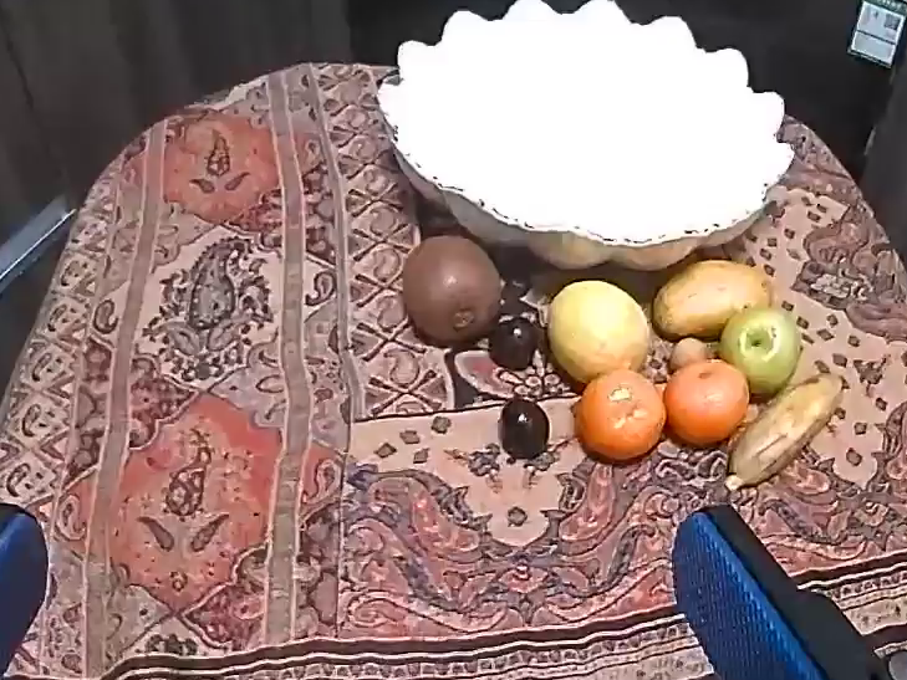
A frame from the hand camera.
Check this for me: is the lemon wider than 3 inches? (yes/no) No
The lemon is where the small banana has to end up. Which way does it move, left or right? Left
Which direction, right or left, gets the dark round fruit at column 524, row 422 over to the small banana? Right
